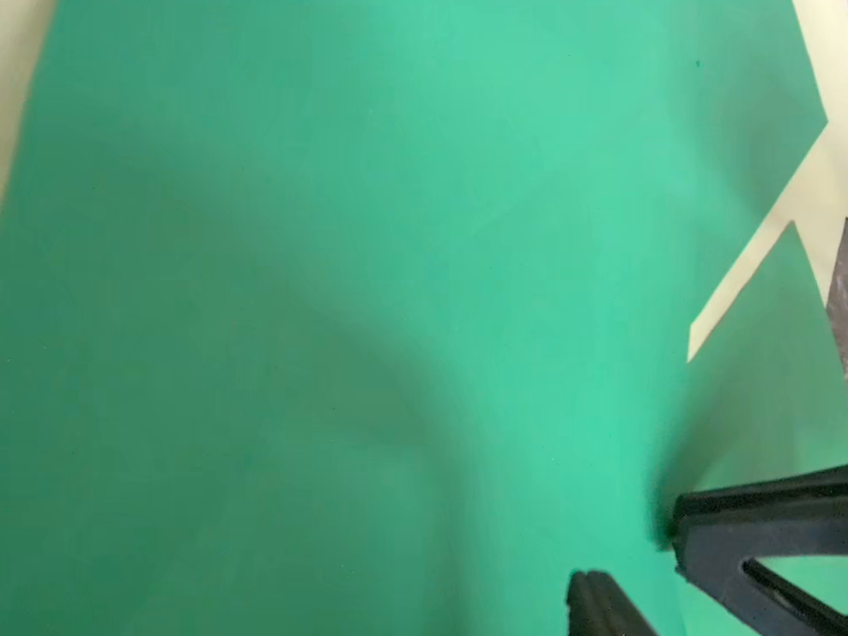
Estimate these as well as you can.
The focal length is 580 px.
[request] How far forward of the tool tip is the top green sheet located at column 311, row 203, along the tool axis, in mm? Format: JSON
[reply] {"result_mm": 43}
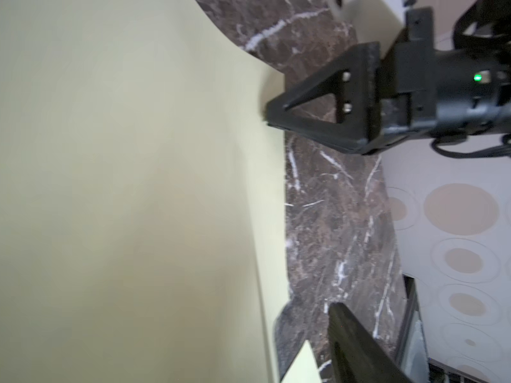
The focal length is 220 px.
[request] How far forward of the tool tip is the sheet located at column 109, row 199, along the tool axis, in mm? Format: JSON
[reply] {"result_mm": 33}
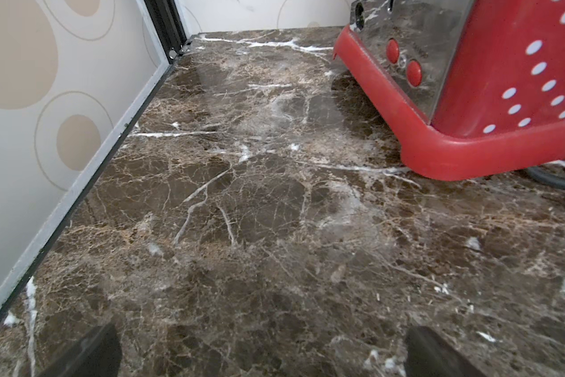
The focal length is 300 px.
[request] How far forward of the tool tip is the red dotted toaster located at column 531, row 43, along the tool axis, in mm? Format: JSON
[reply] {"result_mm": 84}
